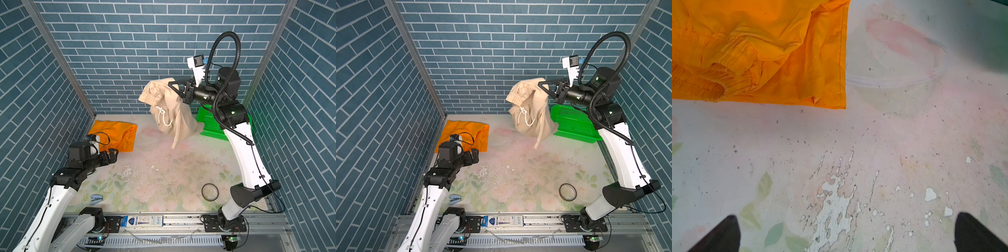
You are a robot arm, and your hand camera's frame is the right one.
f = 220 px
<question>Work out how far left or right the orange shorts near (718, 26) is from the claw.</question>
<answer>Measured sideways from the fingers, the position of the orange shorts near (718, 26) is 16.9 cm to the left.</answer>
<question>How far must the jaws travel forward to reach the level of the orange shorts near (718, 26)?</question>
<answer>The axial distance from the jaws to the orange shorts near (718, 26) is 24.3 cm.</answer>
